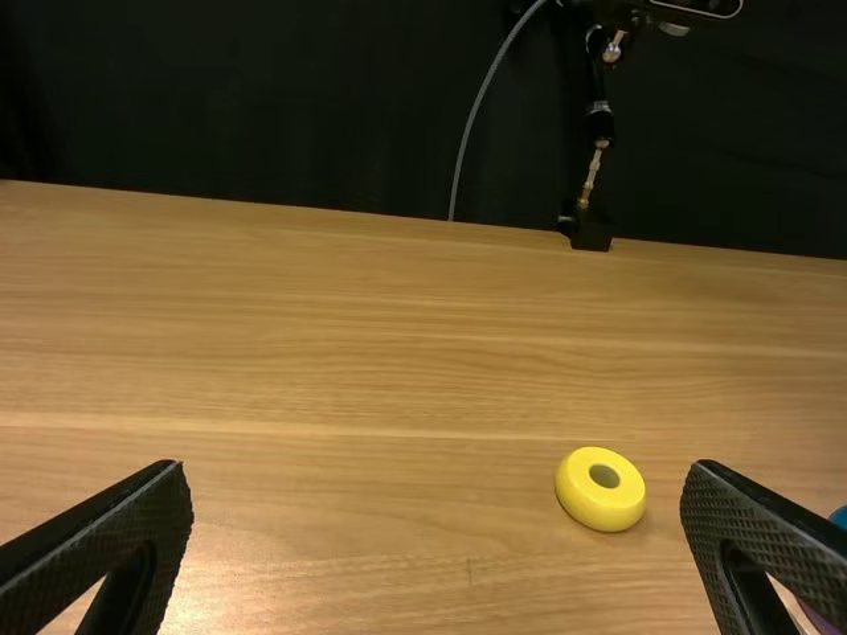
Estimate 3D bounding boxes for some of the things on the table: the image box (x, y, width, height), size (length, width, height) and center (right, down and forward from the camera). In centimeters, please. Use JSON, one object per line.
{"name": "yellow ring", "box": [556, 447, 90, 85], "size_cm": [4.4, 4.2, 2.0], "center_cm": [9.5, 9.7, 28.0]}

